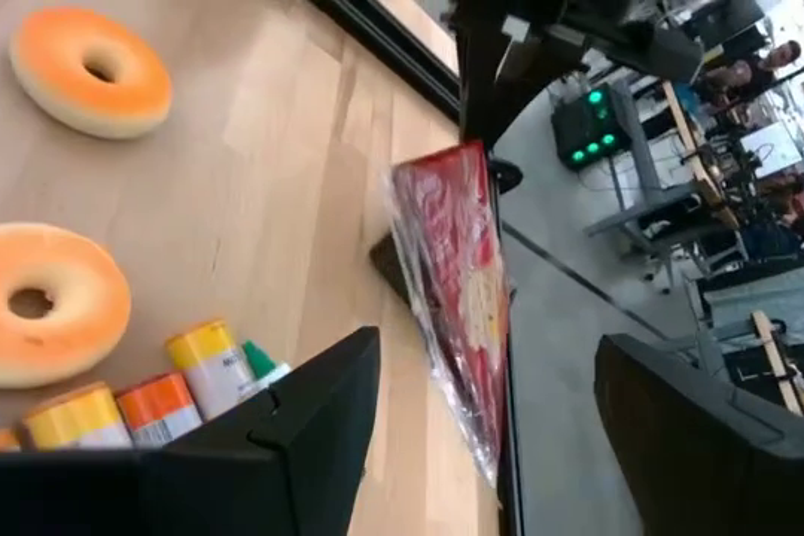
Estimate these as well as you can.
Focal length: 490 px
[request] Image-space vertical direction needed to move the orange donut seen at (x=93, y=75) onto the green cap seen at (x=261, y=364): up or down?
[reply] down
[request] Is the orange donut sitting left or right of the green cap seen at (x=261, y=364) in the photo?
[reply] left
